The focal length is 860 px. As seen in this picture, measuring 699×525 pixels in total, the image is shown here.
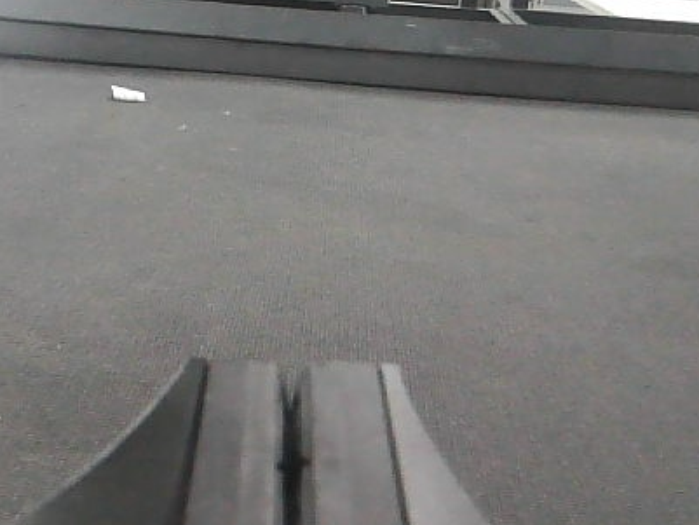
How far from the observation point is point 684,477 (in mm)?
365

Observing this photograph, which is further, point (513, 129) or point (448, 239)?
point (513, 129)

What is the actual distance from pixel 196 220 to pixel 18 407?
23.5cm

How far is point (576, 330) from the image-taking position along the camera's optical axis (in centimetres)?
48.0

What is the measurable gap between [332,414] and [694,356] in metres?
0.404

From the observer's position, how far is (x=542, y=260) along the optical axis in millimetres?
567

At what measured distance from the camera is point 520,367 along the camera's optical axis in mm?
436

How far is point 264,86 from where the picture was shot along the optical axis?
932 millimetres

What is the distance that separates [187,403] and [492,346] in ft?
1.196

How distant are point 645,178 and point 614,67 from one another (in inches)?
10.17

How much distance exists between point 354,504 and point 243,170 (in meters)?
0.601

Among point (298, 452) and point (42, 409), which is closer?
point (298, 452)

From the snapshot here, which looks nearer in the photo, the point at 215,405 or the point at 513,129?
the point at 215,405

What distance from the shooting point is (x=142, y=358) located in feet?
1.320

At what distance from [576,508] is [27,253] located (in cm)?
33.1

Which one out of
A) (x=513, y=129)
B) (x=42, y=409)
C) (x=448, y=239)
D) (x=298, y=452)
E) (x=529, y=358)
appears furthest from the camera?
(x=513, y=129)

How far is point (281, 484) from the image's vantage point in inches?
3.54

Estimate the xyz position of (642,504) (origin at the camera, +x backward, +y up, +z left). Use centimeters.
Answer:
(-34.5, -9.2, -11.1)

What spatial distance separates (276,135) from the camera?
2.533 ft

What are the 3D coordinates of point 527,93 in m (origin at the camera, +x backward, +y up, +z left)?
(-0.975, 0.188, -0.196)

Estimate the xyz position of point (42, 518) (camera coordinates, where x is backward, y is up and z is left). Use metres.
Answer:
(-0.077, -0.023, 0.028)

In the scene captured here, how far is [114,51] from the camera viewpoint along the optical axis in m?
0.951

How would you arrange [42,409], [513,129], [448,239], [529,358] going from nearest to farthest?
[42,409] → [529,358] → [448,239] → [513,129]
